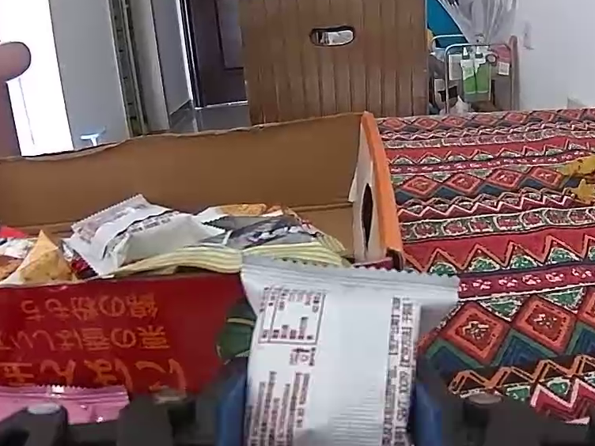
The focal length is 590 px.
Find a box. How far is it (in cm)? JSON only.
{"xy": [320, 49], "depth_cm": 118.0}
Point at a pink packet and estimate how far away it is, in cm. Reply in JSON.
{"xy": [83, 402], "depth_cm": 21.2}
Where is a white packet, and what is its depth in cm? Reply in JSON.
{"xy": [334, 334], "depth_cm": 13.5}
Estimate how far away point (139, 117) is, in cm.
361.1
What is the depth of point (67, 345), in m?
0.216
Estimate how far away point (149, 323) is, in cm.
21.0
